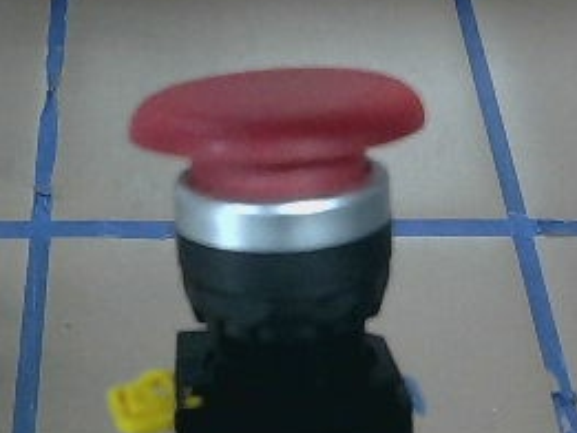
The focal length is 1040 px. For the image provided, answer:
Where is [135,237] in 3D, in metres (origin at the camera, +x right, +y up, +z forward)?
(-0.071, -0.010, 0.481)

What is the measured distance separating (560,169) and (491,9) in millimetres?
109

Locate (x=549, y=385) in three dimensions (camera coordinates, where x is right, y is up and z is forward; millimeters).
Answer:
(114, -74, 466)

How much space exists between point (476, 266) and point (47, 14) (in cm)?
26.0

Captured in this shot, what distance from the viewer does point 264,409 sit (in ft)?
0.50

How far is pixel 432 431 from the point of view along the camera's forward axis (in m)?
0.45

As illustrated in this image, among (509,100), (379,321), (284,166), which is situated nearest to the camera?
(284,166)

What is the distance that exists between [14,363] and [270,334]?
1.036 feet

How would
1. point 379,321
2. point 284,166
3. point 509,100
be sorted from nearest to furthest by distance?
point 284,166
point 379,321
point 509,100

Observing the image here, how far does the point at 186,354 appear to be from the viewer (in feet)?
0.52

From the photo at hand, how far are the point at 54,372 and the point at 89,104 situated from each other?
14.5cm

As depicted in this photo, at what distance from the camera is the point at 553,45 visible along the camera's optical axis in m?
0.57

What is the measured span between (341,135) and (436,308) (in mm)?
349

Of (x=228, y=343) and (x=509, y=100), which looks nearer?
(x=228, y=343)

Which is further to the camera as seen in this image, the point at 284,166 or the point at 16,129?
the point at 16,129

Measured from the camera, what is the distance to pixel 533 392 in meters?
0.46

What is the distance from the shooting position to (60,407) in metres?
0.43

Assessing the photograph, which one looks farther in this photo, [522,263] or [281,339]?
[522,263]

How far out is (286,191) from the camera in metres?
0.14

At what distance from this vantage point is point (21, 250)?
468mm

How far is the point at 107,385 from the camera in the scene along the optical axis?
1.447 feet

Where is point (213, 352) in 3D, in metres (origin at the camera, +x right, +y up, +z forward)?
(-0.011, -0.020, 0.155)
